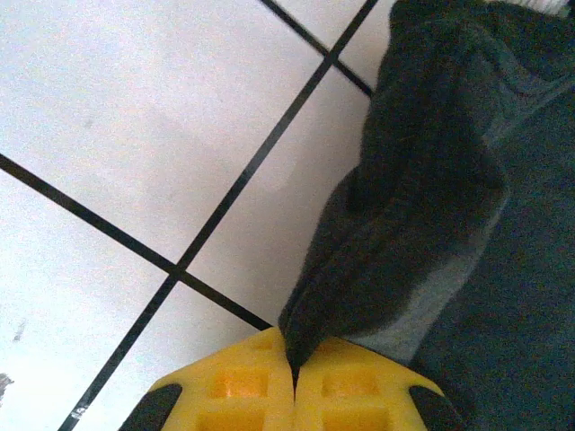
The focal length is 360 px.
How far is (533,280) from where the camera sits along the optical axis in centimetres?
15.7

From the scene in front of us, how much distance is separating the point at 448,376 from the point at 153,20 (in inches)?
7.13

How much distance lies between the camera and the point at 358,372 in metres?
0.070

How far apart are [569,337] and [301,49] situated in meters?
0.174

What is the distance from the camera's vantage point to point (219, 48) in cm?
12.7

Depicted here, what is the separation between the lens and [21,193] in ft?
0.373

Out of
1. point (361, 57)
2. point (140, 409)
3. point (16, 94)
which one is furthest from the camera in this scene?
point (361, 57)

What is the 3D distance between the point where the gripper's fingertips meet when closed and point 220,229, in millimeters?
53

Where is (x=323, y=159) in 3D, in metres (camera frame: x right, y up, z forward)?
(0.015, 0.023, 0.139)

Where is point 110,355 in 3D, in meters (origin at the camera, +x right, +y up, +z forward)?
(-0.061, -0.048, 0.123)

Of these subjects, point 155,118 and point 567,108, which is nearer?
point 155,118

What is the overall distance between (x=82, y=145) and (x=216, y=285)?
2.62 inches

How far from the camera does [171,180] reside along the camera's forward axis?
0.411 feet

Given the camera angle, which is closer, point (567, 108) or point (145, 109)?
point (145, 109)

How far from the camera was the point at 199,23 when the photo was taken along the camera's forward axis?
0.125 meters

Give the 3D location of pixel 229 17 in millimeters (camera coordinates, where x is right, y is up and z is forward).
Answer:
(-20, 72, 128)

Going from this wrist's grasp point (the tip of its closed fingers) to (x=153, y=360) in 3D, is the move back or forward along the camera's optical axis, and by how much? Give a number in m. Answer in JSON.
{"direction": "forward", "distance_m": 0.033}

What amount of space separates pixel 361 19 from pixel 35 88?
0.394 ft

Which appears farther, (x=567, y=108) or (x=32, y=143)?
(x=567, y=108)

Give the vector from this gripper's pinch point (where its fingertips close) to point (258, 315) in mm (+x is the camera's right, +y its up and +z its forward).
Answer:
(-12, -3, 41)

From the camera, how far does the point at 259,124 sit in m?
0.132

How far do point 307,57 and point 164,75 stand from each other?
0.175 feet

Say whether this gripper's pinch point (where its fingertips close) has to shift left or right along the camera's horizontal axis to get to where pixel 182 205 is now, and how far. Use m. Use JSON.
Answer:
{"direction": "left", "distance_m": 0.038}

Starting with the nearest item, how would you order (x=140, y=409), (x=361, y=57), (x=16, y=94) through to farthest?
(x=140, y=409) → (x=16, y=94) → (x=361, y=57)

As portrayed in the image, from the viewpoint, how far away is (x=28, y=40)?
0.112m

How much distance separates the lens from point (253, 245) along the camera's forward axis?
0.438 ft

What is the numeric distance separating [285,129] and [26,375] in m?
0.123
